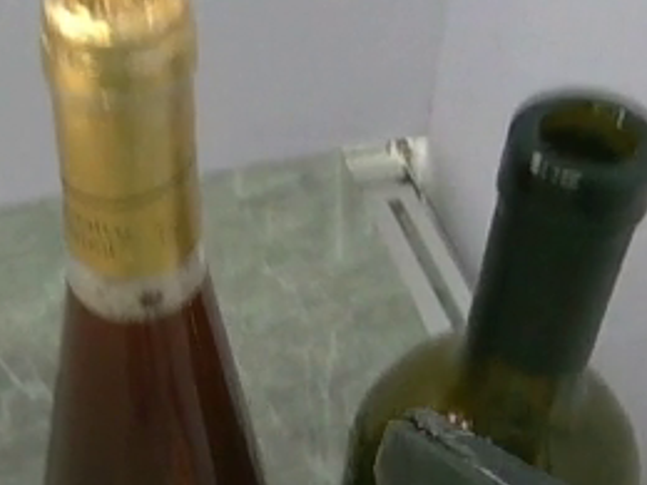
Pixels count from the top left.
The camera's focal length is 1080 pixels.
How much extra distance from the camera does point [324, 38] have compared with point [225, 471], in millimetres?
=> 346
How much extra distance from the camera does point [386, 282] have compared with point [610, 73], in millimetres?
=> 111
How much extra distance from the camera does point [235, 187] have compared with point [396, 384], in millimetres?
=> 360
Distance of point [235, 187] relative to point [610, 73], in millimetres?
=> 238
